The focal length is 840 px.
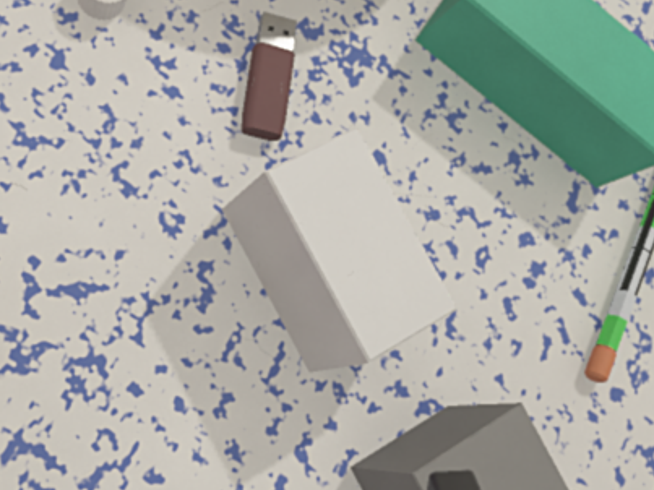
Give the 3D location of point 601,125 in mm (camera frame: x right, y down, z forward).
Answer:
(89, -40, 297)

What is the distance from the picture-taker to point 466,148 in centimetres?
30.9

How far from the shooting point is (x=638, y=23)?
0.352m

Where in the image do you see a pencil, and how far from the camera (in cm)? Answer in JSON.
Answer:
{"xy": [638, 258], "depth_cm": 31.8}

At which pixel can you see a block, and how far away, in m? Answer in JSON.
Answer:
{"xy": [338, 255], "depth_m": 0.232}

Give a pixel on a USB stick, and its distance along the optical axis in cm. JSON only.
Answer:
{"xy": [270, 78], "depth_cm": 27.5}

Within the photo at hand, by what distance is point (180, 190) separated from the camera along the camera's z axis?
0.263 m

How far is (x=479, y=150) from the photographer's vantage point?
311 millimetres

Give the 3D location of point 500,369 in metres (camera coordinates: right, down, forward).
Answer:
(0.057, 0.042, 0.295)

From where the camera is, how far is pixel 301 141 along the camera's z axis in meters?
0.284

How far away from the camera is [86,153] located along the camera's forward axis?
25.4cm

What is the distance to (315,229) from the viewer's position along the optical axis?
23.1 centimetres

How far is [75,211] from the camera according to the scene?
24.9cm
